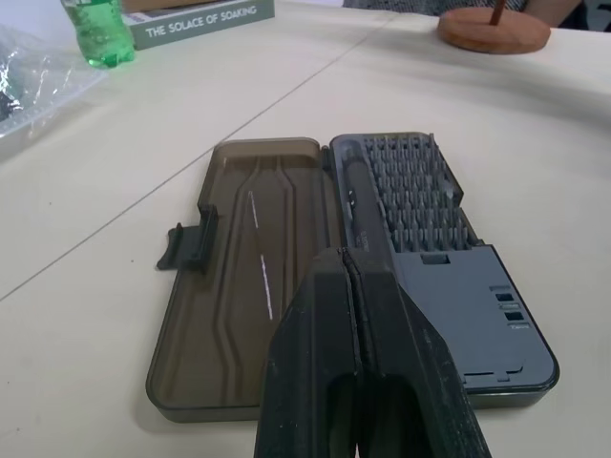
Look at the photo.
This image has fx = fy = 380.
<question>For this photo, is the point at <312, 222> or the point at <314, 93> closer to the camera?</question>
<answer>point at <312, 222></answer>
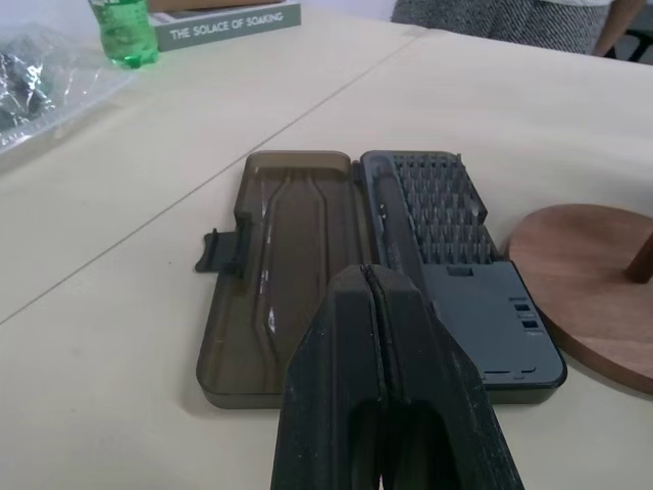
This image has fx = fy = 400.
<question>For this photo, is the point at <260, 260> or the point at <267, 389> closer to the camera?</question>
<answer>point at <267, 389></answer>
